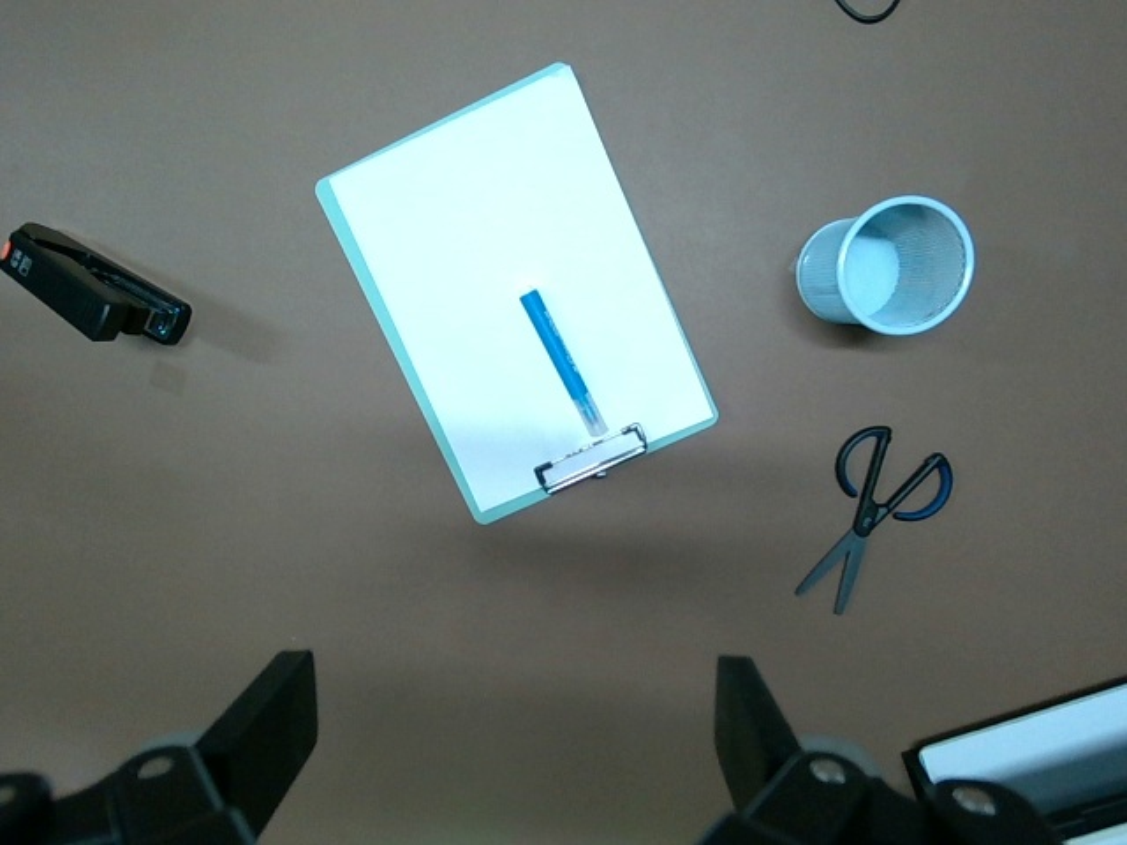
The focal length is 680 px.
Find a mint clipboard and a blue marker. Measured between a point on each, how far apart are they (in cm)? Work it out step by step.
Mint clipboard: at (478, 212), depth ≈ 54.0 cm
Blue marker: at (564, 361), depth ≈ 54.6 cm
Difference in the image plane ≈ 13.7 cm
Depth difference = 54.6 − 54.0 = 0.6 cm
Straight-line distance = √(difference in the image plane² + depth difference²) = √(13.7² + 0.6²) = 13.7 cm
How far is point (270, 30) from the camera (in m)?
0.525
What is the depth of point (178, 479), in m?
0.582
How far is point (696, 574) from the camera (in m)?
0.579
